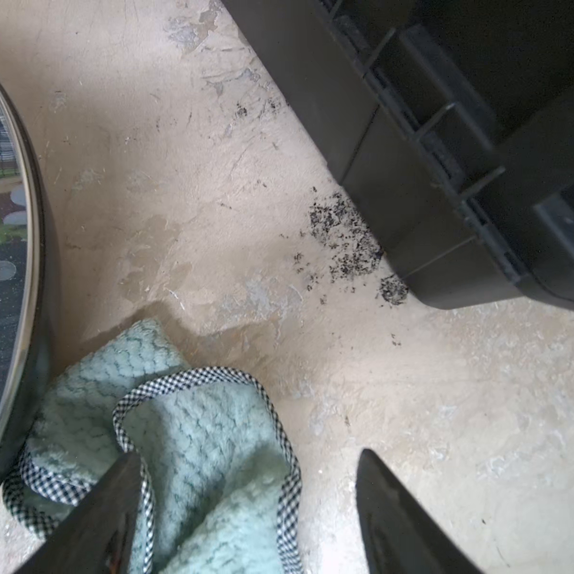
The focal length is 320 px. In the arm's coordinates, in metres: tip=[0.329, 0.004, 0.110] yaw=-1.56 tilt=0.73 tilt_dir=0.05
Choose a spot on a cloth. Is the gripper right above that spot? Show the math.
Cloth: pixel (197, 419)
Where the gripper would land: (251, 433)
Offset right in the image ≈ -0.028 m
Offset up in the image ≈ 0.004 m
Image right, in the arm's axes = (cos(yaw), sin(yaw)) = (cos(-1.56), sin(-1.56)) = (0.011, -1.000)
Image up, in the arm's axes = (-sin(yaw), cos(yaw)) = (1.000, 0.011)
Move = offset right · image right + offset up · image up = -0.028 · (0.011, -1.000) + 0.004 · (1.000, 0.011) = (0.004, 0.028) m
Goal = tip + move = (0.329, 0.004) + (0.004, 0.028) = (0.333, 0.032) m
Length of the move = √(0.004² + 0.028²) = 0.028 m
Lined up (within 0.02 m)? 0.028 ≥ 0.02, so no
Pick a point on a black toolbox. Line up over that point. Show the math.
Black toolbox: pixel (506, 124)
Where the gripper would land: (251, 433)
Offset right in the image ≈ 0.081 m
Offset up in the image ≈ 0.095 m
Image right, in the arm's axes = (cos(yaw), sin(yaw)) = (cos(-1.56), sin(-1.56)) = (0.011, -1.000)
Image up, in the arm's axes = (-sin(yaw), cos(yaw)) = (1.000, 0.011)
Move = offset right · image right + offset up · image up = 0.081 · (0.011, -1.000) + 0.095 · (1.000, 0.011) = (0.096, -0.080) m
Goal = tip + move = (0.329, 0.004) + (0.096, -0.080) = (0.425, -0.076) m
Length of the move = √(0.096² + (-0.080)²) = 0.125 m
Lined up already (within 0.02 m)? 0.125 ≥ 0.02, so no
